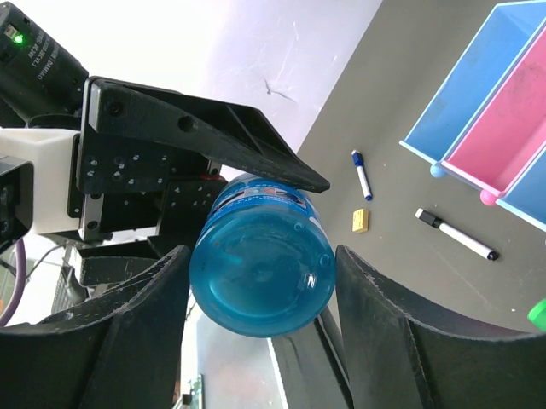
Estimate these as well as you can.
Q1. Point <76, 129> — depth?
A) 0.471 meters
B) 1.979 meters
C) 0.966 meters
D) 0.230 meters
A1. D

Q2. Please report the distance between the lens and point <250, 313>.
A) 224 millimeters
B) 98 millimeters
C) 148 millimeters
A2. C

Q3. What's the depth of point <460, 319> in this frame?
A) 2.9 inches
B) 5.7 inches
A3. A

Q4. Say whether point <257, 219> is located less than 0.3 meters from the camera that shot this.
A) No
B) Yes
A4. B

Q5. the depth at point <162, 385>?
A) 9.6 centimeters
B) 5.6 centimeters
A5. A

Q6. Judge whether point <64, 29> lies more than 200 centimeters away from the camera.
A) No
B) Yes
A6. A

